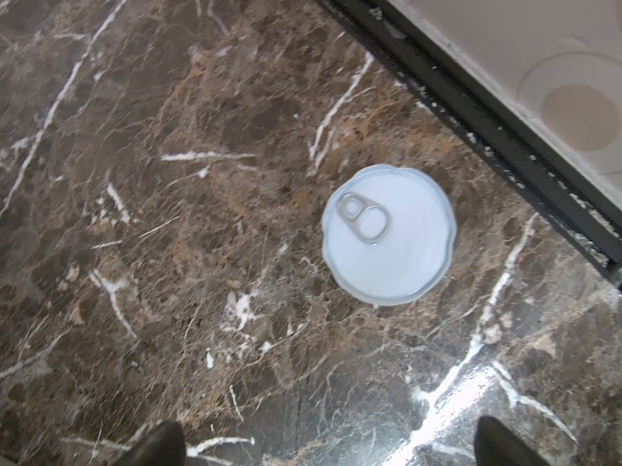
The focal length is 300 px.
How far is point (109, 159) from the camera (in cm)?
26.9
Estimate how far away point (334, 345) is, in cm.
23.0
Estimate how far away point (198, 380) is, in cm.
24.3
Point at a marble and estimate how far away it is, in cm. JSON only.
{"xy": [131, 230], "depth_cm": 26.1}
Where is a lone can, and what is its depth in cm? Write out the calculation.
Position in the image: (388, 239)
Endpoints: (378, 306), (396, 167)
Apparent span = √((396 − 378)² + (306 − 167)²) = 140 px
Actual span ≈ 7.4 cm
Distance = focal length × actual span ÷ apparent span = 300 × 7.4 ÷ 140 = 15.9 cm
